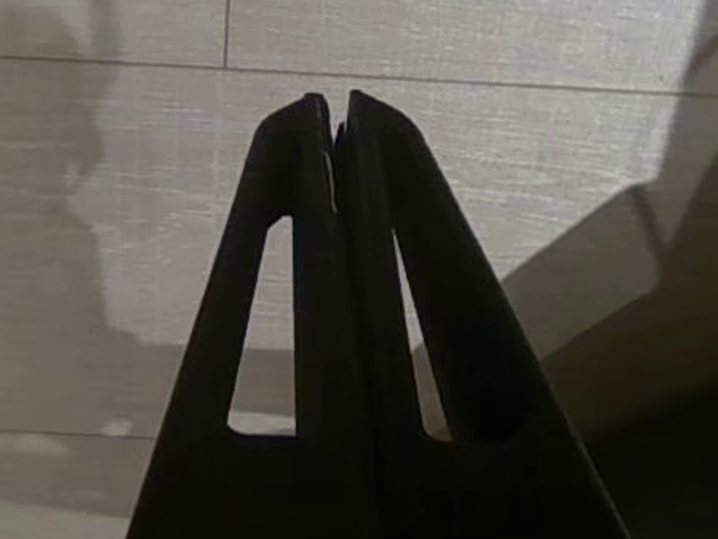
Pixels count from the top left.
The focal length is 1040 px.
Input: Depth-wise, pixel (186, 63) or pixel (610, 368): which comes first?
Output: Pixel (186, 63).
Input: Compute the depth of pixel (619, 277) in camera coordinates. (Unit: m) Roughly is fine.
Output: 0.49m.
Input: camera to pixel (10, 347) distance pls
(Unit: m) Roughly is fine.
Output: 0.49m.
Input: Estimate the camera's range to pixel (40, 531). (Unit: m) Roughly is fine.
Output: 0.55m.
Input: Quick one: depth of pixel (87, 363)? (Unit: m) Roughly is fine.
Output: 0.50m.
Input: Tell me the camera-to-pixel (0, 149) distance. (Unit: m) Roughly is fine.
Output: 0.44m.
